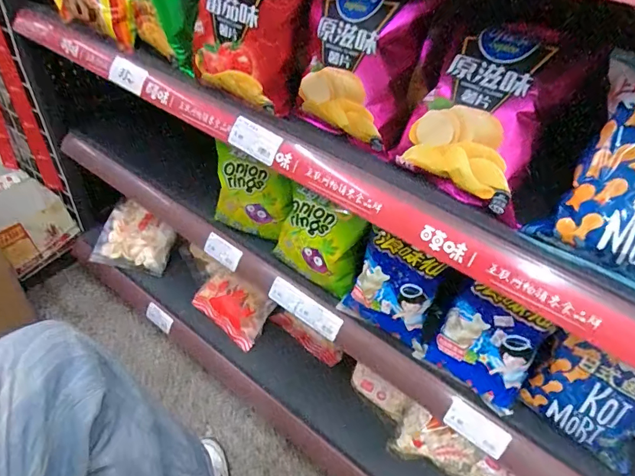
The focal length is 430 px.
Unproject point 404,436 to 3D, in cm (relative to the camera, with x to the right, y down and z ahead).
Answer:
(16.1, 36.8, 79.7)

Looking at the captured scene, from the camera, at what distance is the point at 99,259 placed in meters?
1.119

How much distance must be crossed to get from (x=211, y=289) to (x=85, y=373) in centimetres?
51.7

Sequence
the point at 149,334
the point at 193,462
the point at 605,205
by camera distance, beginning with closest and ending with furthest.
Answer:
1. the point at 605,205
2. the point at 193,462
3. the point at 149,334

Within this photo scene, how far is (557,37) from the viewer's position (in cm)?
38.1

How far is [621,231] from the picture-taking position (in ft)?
1.175

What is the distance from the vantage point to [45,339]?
0.498 metres

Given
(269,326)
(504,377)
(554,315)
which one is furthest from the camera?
(269,326)

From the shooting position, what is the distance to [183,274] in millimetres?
1122

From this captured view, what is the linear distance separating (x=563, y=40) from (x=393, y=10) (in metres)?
0.160

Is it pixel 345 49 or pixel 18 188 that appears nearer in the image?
pixel 345 49

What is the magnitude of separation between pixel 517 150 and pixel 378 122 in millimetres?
157

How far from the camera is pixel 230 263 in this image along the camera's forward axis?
78.8cm

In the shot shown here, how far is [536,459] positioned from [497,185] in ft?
1.181

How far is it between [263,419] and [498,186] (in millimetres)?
744

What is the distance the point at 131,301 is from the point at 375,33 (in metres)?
1.039

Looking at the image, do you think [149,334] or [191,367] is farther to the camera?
[149,334]

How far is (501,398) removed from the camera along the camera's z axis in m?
0.539

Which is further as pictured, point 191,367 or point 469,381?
point 191,367

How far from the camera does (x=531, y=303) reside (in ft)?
1.334

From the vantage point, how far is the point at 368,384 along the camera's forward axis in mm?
864

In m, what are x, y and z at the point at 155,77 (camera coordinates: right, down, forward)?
(-0.263, -0.261, 0.698)

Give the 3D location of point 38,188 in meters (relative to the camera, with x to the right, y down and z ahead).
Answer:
(-0.796, -0.143, 1.235)
